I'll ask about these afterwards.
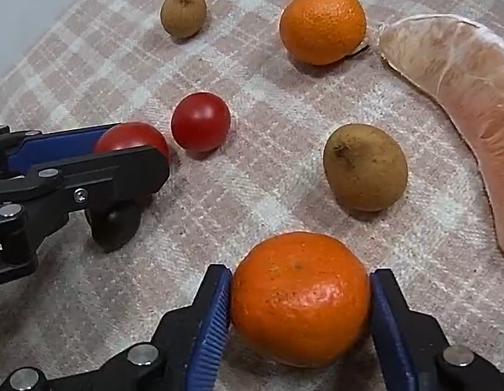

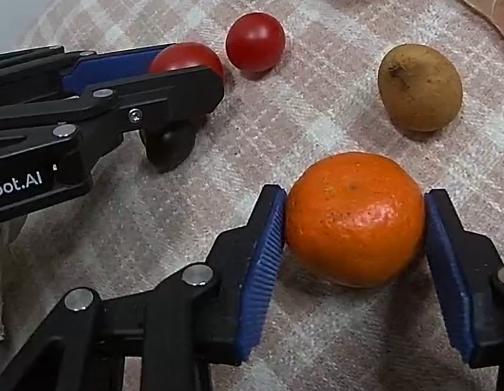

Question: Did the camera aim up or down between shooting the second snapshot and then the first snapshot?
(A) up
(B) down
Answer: A

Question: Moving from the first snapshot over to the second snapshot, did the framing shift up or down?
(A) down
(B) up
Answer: A

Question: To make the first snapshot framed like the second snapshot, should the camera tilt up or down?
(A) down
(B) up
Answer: A

